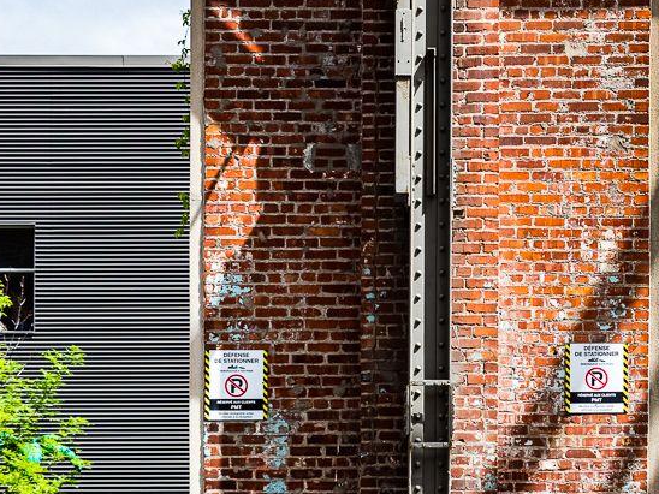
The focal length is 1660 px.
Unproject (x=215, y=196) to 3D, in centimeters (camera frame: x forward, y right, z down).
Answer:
(1182, -80, -36)

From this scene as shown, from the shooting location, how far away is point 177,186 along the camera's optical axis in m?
32.1

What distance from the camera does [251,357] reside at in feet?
38.5

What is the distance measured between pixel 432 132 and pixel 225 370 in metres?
2.24

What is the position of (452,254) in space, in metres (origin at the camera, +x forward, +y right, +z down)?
(11.43, 0.85, 0.05)

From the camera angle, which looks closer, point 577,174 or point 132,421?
point 577,174

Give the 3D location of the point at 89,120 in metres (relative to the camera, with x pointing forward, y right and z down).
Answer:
(32.19, -4.58, -2.41)

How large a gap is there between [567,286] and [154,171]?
21.1 m

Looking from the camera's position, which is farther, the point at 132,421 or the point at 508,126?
the point at 132,421

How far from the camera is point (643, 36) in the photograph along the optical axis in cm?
1167

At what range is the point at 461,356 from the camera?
37.6ft

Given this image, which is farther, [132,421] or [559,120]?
[132,421]

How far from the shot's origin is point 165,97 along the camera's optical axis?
106 ft

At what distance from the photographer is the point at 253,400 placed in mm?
11707

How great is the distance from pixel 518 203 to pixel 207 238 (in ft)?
7.25

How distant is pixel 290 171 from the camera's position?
11820 mm

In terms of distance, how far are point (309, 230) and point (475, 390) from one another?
5.35 feet

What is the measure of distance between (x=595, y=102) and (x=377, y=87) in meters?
1.55

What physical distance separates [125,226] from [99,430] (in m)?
3.90

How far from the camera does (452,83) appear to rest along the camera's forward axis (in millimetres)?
11401

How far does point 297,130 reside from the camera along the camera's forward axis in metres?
11.8
